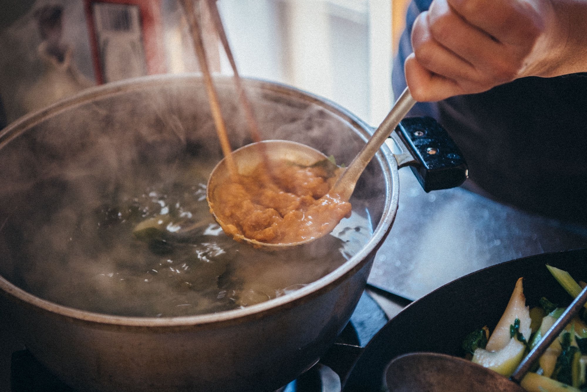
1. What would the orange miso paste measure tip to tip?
0.094 m.
